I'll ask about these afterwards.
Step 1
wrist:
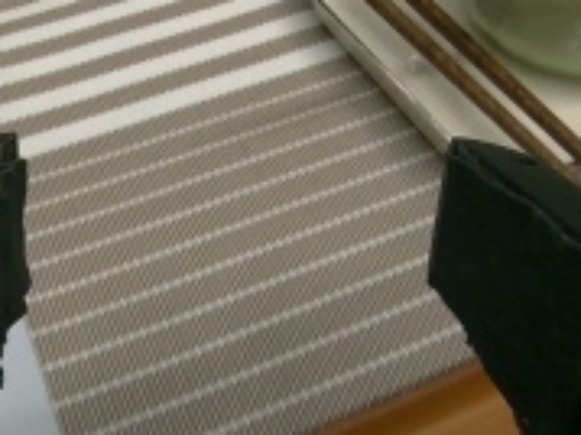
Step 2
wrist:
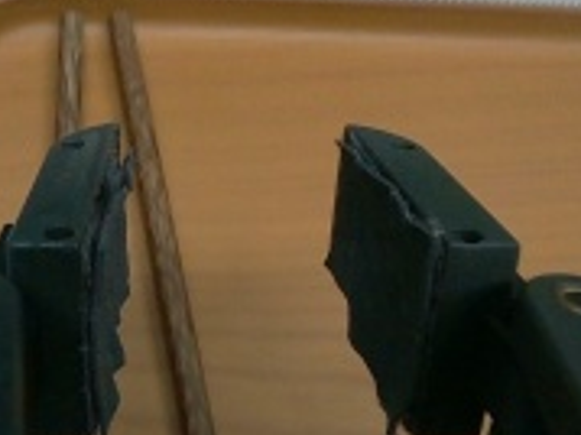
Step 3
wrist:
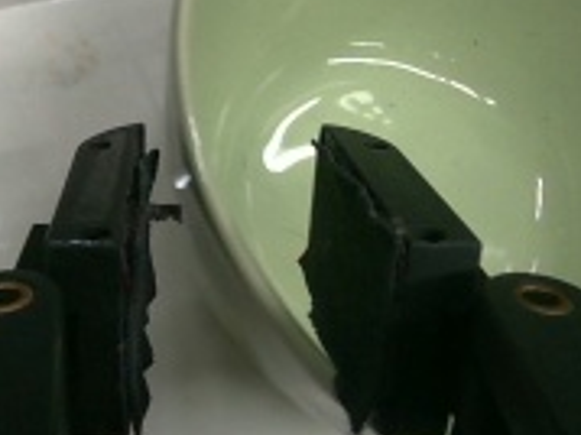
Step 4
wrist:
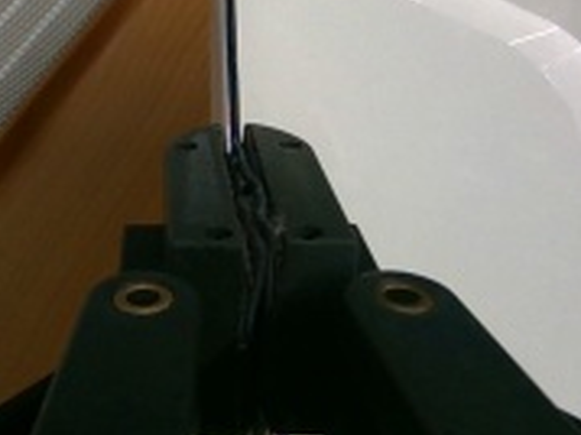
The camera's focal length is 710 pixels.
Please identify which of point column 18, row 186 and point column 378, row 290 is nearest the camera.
It's point column 378, row 290.

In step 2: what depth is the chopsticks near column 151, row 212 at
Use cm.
Looks like 17.8 cm.

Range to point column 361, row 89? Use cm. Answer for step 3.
I'd say 16.5 cm.

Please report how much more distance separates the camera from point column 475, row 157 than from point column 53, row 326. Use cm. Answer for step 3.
Point column 475, row 157 is farther by 11.1 cm.

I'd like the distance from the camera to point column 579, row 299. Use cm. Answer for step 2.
Its depth is about 7.9 cm.

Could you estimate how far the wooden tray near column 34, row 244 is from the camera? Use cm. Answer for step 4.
Roughly 20.8 cm from the viewpoint.

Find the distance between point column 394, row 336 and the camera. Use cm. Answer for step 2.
I'd estimate 9.1 cm.

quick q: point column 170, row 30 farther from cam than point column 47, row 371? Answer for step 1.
Yes.

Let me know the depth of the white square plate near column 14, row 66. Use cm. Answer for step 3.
The depth is 15.3 cm.

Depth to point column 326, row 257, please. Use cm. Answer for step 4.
8.0 cm from the camera.

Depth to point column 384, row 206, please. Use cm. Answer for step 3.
About 8.4 cm from the camera.

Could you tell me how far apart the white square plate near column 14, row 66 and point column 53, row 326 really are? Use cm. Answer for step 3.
Roughly 10.7 cm in a straight line.

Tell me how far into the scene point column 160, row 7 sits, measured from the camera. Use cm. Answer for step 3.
I'd say 17.2 cm.

